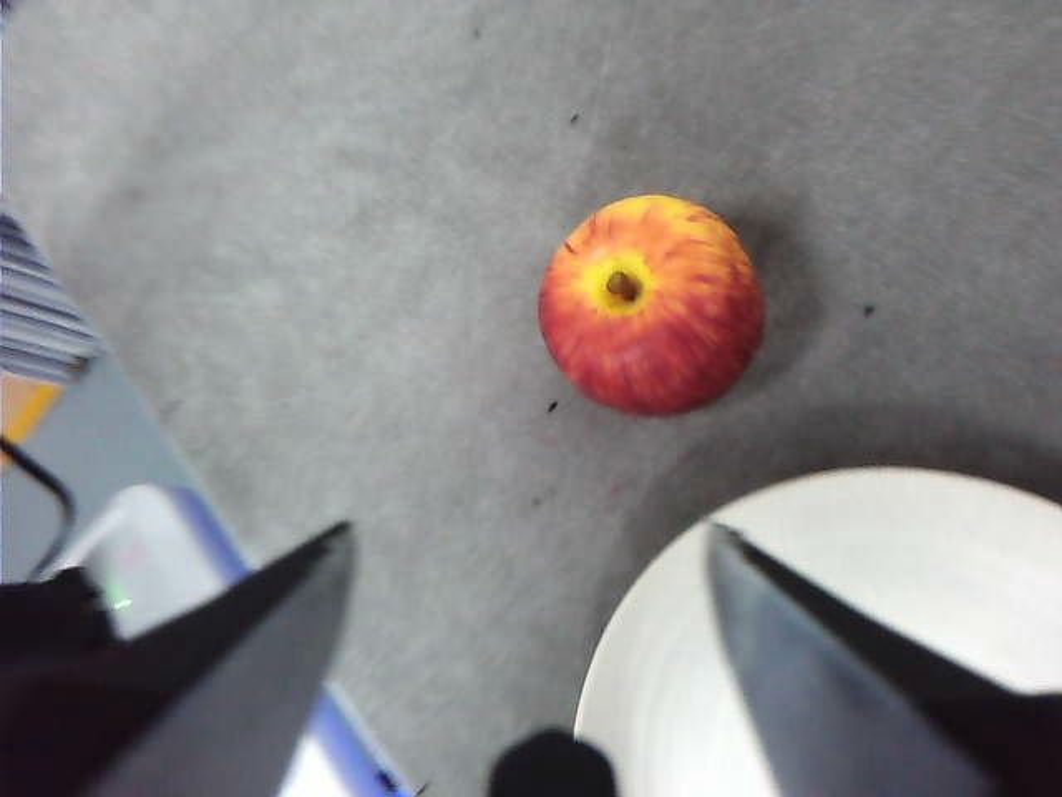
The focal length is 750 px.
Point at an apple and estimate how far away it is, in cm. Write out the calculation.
Pixel: (652, 306)
Endpoints: (576, 228), (732, 384)
Apparent span = √((732 − 576)² + (384 − 228)²) = 221 px
Physical span ≈ 7.1 cm
Distance = focal length × physical span ÷ apparent span = 750 × 7.1 ÷ 221 = 24.1 cm
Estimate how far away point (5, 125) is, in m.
0.49
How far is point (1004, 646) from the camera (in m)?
0.23
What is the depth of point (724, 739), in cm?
25.7
